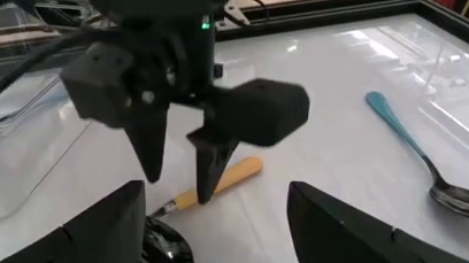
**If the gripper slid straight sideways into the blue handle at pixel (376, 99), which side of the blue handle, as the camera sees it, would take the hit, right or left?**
left

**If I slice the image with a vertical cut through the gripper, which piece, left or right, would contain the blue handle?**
right

